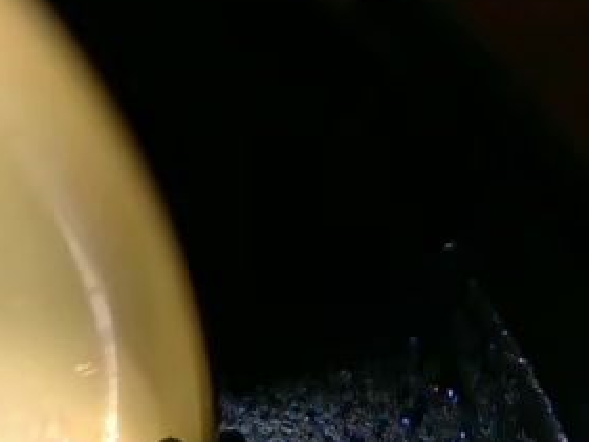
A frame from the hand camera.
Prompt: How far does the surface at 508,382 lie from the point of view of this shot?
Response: Close to 4.3 in.

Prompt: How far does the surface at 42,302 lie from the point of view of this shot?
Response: Close to 4.1 in.

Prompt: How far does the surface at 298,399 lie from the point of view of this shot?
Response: Close to 4.3 in.

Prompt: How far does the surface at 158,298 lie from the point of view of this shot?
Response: Close to 4.1 in.

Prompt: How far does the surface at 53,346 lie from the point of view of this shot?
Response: Close to 4.1 in.

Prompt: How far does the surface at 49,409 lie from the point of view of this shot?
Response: Close to 4.1 in.

